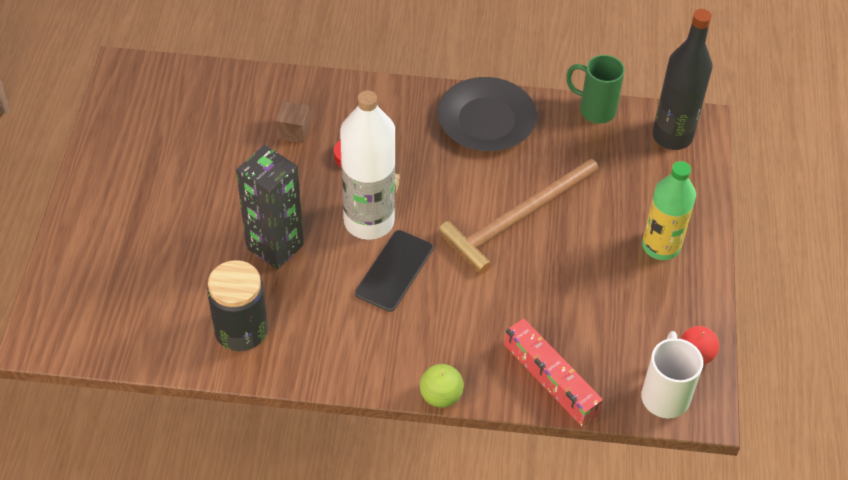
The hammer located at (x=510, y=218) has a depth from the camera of two hundred forty-three centimetres.
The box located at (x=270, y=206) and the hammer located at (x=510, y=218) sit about forty-three centimetres from each other.
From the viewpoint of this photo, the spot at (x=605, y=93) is two hundred fifty-three centimetres away.
